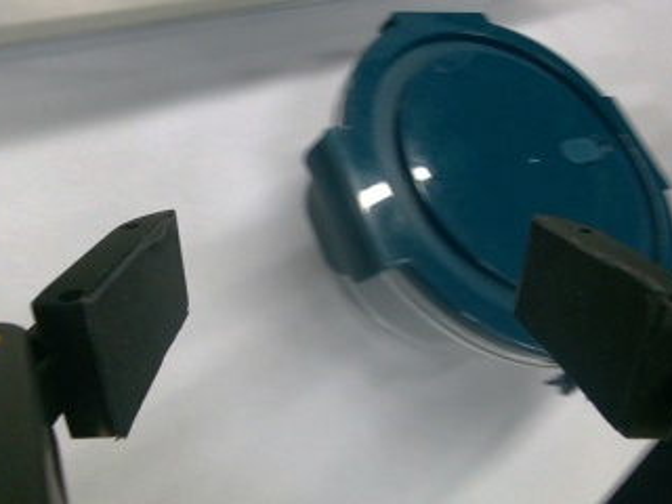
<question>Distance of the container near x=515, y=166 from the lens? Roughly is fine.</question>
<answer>17 cm</answer>
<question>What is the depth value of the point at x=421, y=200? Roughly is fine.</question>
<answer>15 cm</answer>
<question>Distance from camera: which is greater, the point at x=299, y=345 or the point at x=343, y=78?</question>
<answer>The point at x=343, y=78</answer>
